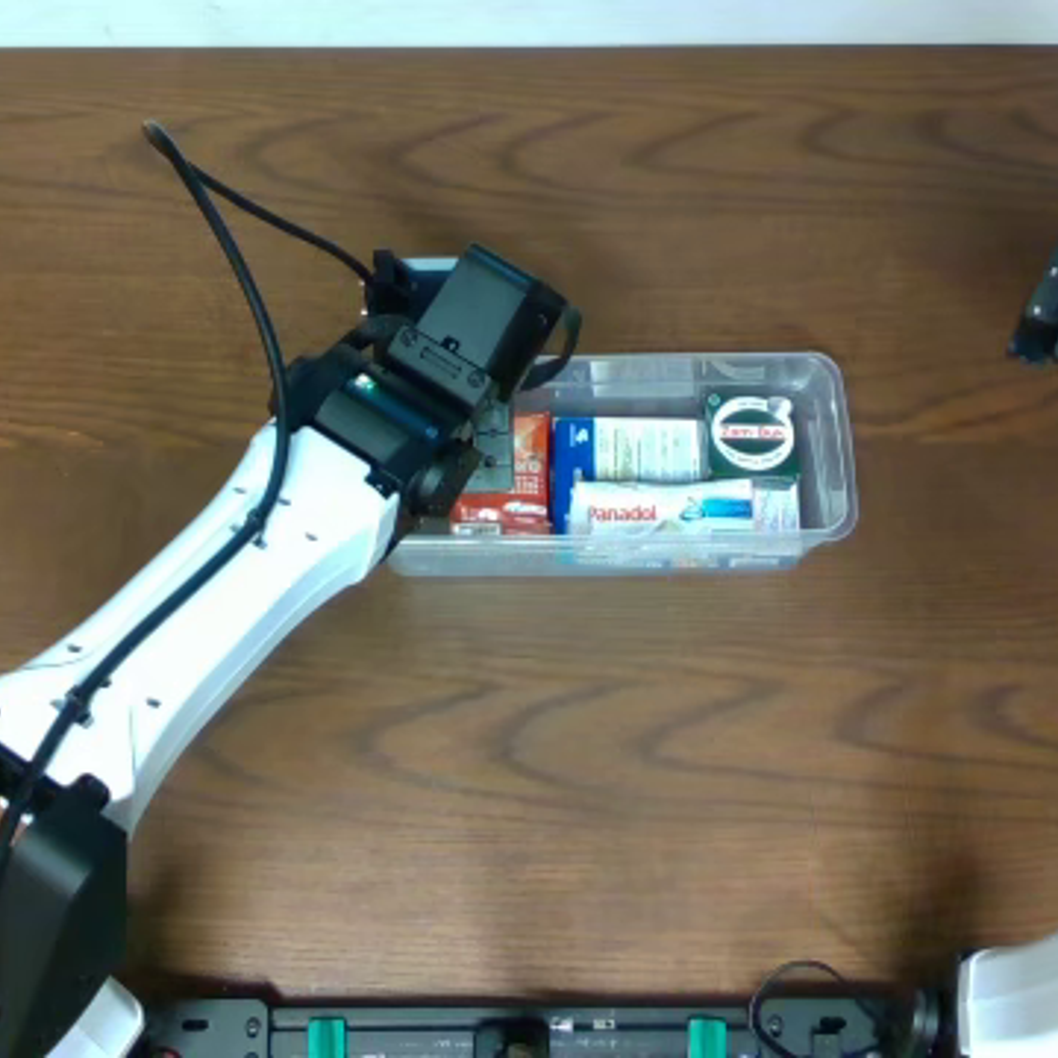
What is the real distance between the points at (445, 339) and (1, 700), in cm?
26.2
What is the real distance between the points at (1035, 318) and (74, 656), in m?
0.522
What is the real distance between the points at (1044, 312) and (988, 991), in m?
0.345
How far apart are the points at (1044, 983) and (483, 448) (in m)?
0.374
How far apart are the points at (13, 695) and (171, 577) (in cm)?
7.2
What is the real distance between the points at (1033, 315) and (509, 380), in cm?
28.7
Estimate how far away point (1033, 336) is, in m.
0.704
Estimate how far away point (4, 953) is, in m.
0.433
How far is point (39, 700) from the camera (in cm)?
44.7
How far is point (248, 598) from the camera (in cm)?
48.9
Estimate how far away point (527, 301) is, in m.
0.610
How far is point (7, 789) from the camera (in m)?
0.461
